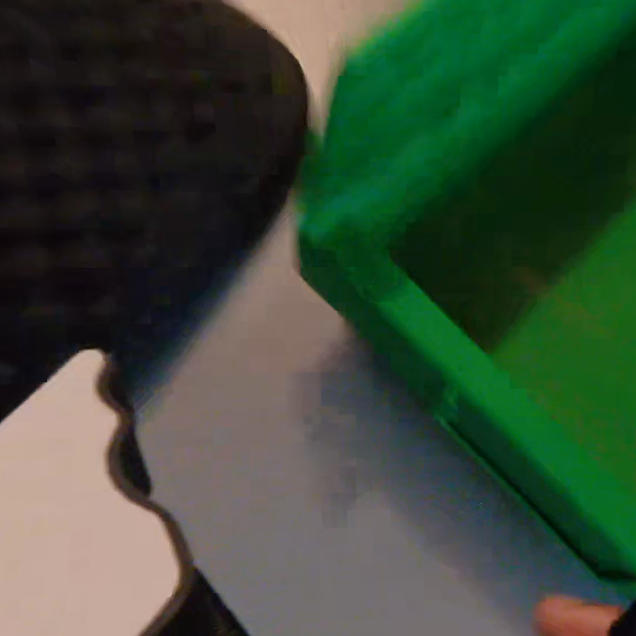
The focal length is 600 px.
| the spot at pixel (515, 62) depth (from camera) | 19.3 cm. |
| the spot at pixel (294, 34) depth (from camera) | 26.5 cm. |
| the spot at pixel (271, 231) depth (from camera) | 23.2 cm. |
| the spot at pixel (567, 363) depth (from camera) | 22.2 cm. |
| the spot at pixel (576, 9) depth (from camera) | 19.8 cm. |
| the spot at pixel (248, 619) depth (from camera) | 18.5 cm. |
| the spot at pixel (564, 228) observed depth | 24.3 cm. |
